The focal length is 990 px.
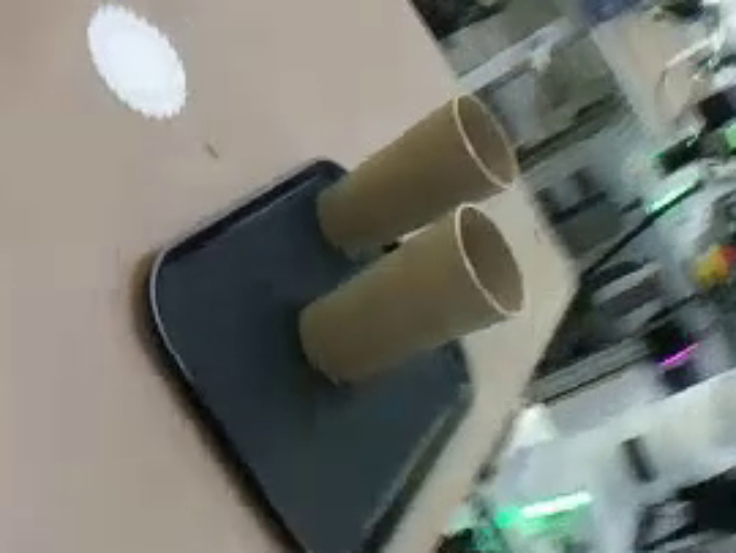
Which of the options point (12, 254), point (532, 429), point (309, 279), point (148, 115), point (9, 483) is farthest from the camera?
point (532, 429)

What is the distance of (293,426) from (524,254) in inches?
22.27

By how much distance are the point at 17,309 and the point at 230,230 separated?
0.711 feet

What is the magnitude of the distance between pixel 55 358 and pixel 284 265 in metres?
0.250

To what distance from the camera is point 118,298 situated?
0.604m

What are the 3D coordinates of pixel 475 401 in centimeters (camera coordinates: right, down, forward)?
(10.0, 11.7, 91.0)

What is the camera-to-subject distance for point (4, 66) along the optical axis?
0.603 metres

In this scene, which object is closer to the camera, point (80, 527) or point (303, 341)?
point (80, 527)

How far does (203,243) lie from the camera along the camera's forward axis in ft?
2.252

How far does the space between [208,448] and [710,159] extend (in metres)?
0.727

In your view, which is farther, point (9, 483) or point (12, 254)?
point (12, 254)

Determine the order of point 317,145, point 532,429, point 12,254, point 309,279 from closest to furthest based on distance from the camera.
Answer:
point 12,254 → point 309,279 → point 317,145 → point 532,429

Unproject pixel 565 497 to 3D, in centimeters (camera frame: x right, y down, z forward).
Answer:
(23.4, 26.2, 113.5)

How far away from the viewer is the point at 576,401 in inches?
103.37

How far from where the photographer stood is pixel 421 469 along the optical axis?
0.767m

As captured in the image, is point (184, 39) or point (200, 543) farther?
point (184, 39)

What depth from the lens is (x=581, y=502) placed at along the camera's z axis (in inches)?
44.29

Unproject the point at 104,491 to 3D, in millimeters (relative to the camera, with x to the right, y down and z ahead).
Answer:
(-147, 121, 533)

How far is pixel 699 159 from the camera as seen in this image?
1100 millimetres

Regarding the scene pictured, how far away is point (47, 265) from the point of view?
0.568 m

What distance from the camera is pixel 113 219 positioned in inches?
24.82

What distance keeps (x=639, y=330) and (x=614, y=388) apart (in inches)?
7.32

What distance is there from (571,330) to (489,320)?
7.283 feet
